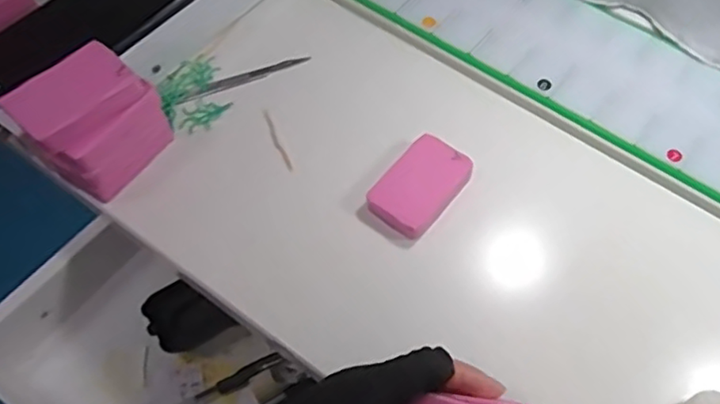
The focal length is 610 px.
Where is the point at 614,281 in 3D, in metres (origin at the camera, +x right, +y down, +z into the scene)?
(0.318, 0.100, 0.726)

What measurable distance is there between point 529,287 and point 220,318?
1.335ft

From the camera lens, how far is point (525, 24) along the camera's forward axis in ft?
1.653

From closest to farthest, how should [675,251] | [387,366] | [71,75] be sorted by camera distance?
[387,366] < [71,75] < [675,251]

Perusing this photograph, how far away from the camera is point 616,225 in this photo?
72.1cm

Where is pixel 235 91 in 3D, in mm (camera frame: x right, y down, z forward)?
(-95, -89, 508)

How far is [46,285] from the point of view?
0.492m

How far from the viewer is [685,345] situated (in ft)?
2.248

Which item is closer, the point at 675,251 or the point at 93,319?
the point at 93,319

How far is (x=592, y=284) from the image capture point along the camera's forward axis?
28.96 inches

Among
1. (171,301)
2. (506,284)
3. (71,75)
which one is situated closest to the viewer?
(71,75)

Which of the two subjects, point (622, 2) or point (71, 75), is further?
point (622, 2)

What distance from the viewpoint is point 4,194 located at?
63.71 inches

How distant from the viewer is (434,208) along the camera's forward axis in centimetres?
42.8

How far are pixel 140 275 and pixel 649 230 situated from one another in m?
0.558

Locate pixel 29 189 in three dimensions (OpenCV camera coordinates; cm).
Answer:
(-78.3, -3.2, 163.3)

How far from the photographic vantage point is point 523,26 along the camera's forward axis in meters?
0.504

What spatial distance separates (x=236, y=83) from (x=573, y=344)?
20.18 inches

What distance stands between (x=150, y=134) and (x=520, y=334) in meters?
0.521

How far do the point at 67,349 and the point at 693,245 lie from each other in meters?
0.653

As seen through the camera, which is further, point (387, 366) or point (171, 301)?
point (171, 301)

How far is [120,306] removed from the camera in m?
0.533

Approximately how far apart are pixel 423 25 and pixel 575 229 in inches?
14.44
